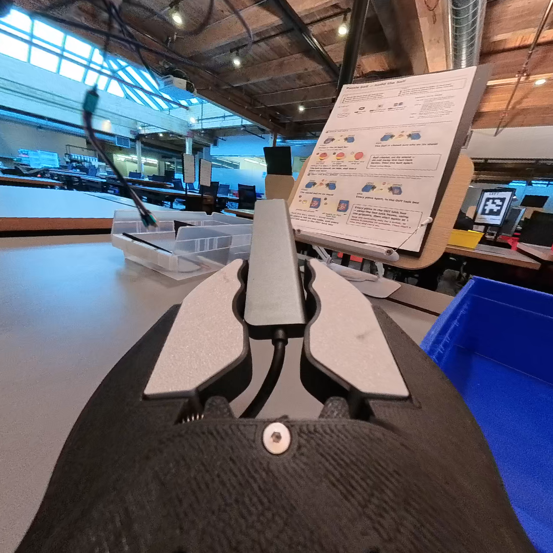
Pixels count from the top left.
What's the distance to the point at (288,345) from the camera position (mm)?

288 mm

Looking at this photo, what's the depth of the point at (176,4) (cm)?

350.3 cm

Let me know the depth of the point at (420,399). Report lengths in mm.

61 mm

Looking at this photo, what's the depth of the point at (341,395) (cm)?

6.6 cm

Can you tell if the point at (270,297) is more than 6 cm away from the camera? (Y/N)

Y

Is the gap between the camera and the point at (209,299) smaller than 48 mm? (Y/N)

N

